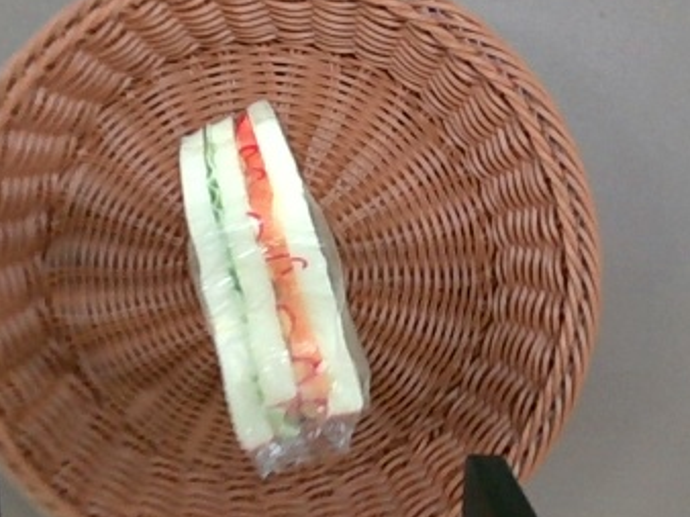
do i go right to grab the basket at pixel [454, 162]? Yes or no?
Yes.
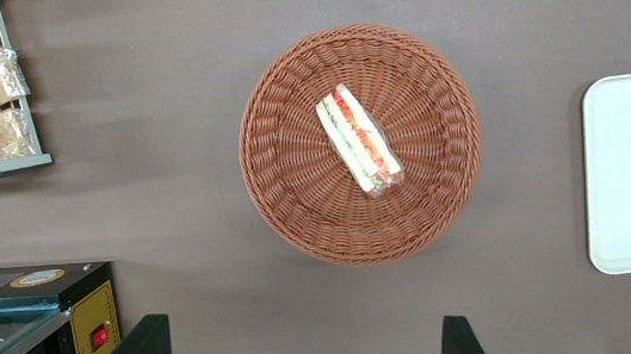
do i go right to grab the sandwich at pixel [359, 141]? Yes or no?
Yes.
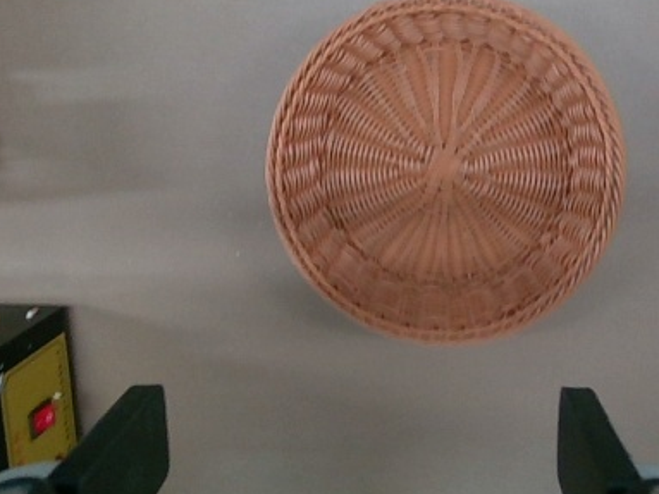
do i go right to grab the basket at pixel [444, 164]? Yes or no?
Yes.
